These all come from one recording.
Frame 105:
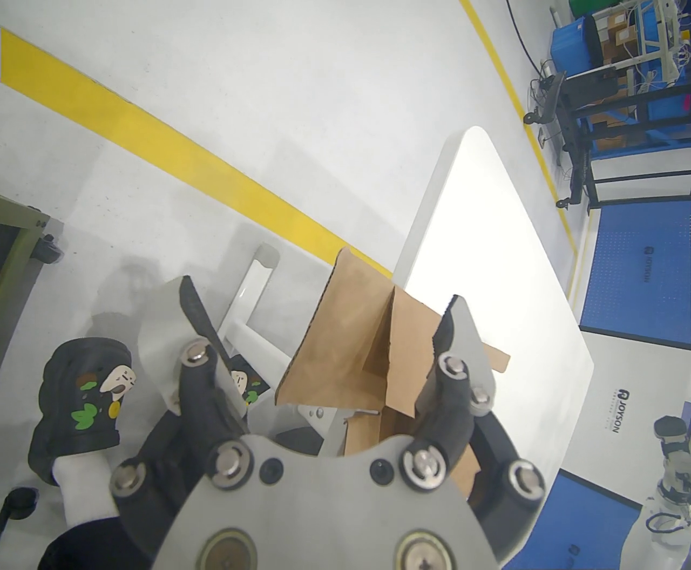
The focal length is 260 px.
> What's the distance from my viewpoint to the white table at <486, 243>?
22.1 cm.
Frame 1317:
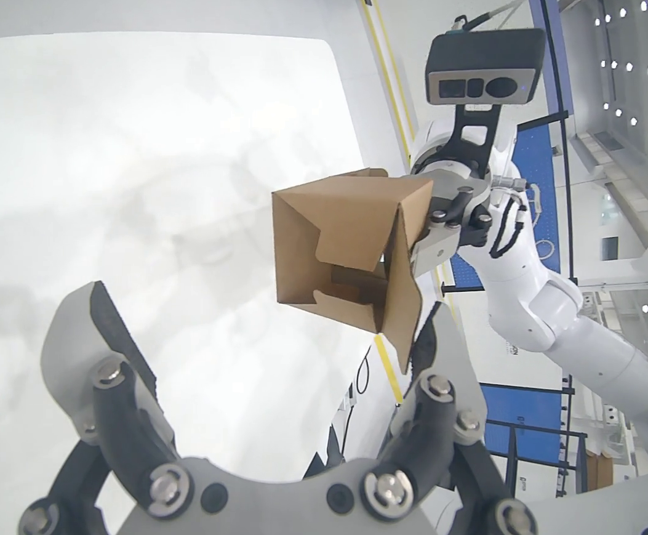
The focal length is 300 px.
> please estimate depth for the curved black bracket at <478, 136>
28.1 cm.
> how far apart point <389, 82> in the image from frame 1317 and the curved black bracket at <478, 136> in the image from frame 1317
282.3 cm.
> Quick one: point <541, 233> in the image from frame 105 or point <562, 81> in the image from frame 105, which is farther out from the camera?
Point <541, 233> in the image from frame 105.
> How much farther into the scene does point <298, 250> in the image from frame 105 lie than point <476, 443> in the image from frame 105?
72.7 cm.
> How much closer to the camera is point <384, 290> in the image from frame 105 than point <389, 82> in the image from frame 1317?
250.1 cm.
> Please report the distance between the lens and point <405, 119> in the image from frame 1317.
279.3 cm.
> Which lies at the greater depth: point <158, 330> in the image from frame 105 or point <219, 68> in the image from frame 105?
Point <219, 68> in the image from frame 105.
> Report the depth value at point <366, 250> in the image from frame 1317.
16.3 cm.
